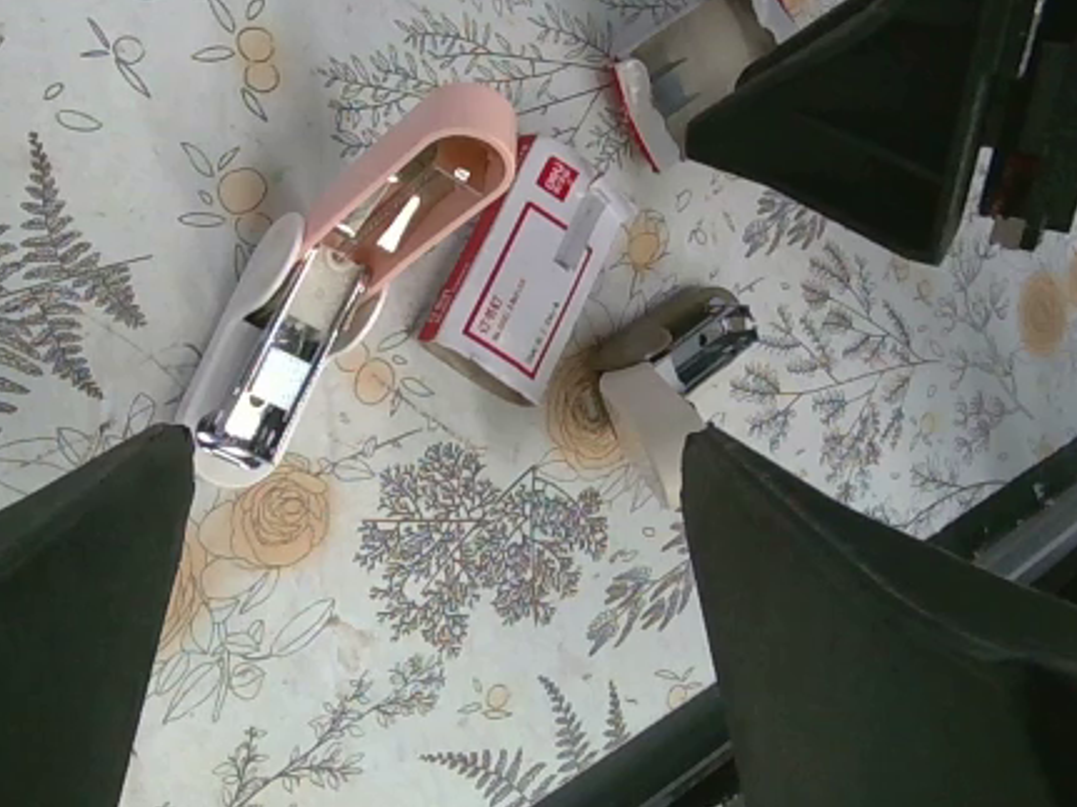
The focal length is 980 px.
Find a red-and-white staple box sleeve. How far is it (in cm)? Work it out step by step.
Pixel: (526, 276)
Edges: (475, 368), (589, 163)
Size in pixels = √((589 - 475)² + (368 - 163)²) = 235 px
Actual size ≈ 6.8 cm
Depth = focal length × actual size / size in pixels = 980 × 6.8 / 235 = 28.4 cm
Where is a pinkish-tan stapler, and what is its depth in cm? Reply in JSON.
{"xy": [403, 213], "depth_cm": 21.8}
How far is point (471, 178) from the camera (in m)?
0.20
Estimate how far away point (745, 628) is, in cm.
11.8
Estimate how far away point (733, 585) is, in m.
0.12
